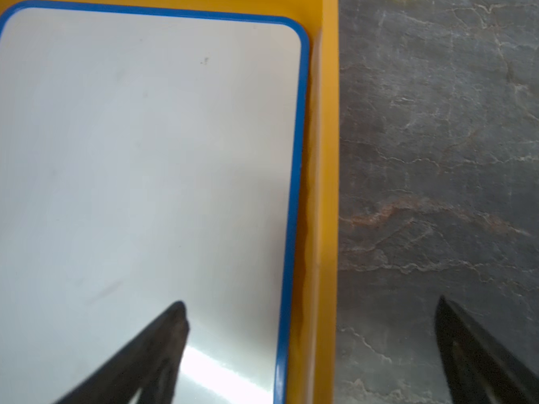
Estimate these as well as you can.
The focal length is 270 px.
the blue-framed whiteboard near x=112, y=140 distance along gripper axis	0.100 m
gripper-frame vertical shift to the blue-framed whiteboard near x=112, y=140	up 0.025 m
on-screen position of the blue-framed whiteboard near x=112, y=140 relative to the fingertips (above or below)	above
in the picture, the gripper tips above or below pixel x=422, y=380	above
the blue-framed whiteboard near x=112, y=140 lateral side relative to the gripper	left
